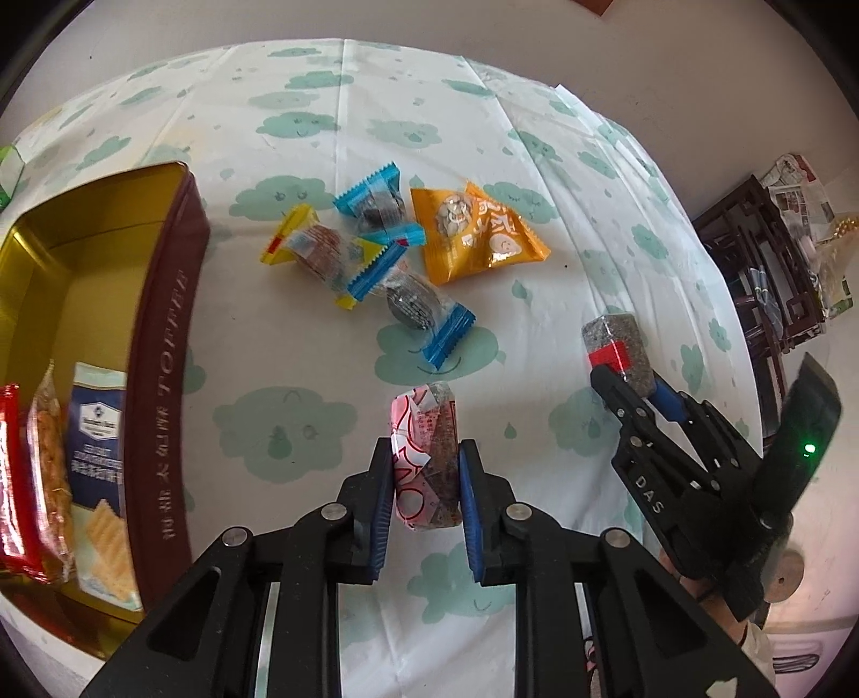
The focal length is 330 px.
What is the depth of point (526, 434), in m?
0.175
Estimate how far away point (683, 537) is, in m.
0.098
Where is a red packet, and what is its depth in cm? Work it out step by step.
Position in the image: (424, 442)
Opposite edges: (393, 458), (458, 454)
Apparent size = √((458 - 393)² + (458 - 454)²) = 65 px
Actual size ≈ 2.1 cm
Depth = focal length · actual size / apparent size = 330 · 2.1 / 65 = 10.7 cm
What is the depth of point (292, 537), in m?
0.065
